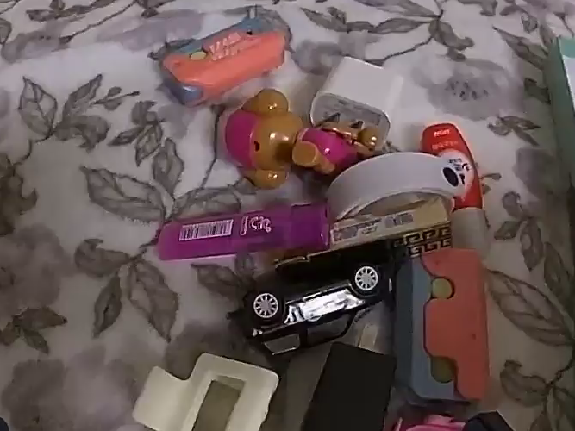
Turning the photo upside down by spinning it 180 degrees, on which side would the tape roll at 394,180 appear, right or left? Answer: left
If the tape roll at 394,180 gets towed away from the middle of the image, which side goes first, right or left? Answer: right
